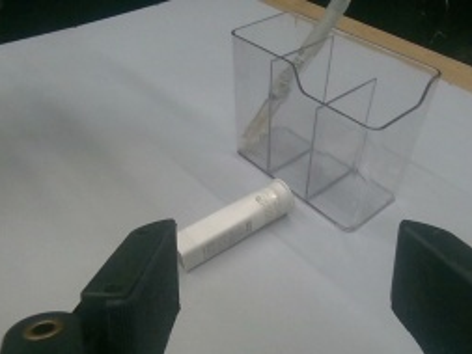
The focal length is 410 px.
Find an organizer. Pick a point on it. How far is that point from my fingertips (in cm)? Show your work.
Where the fingertips would meet: pixel (274, 247), depth ≈ 11.2 cm
Organizer: pixel (351, 155), depth ≈ 24.5 cm
Forward = object depth - fingertip depth = 24.5 - 11.2 = 13.3 cm
Right of the fingertips ≈ 5.7 cm
Down from the fingertips ≈ -4.7 cm
Total distance = √(forward² + right² + down²) = √(13.3² + 5.7² + (-4.7)²) = 15.2 cm
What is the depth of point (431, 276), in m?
0.083
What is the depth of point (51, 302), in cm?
24.6
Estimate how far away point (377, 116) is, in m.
0.279
